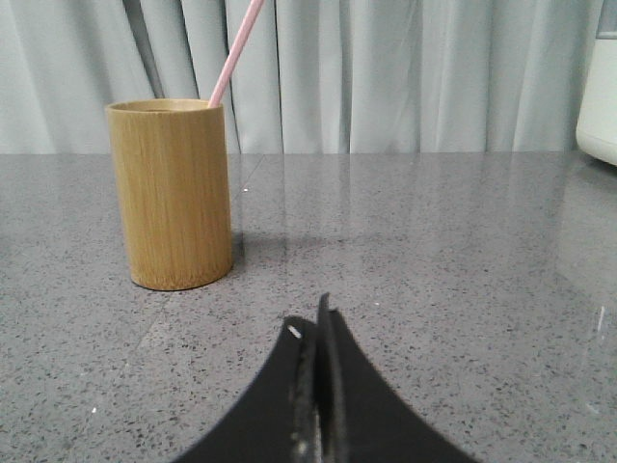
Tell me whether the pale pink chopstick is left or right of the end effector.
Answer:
Left.
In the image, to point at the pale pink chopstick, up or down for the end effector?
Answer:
Up.
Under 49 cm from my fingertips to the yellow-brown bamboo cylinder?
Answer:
Yes.
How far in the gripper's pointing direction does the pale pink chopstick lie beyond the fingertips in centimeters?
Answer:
25.1 cm.
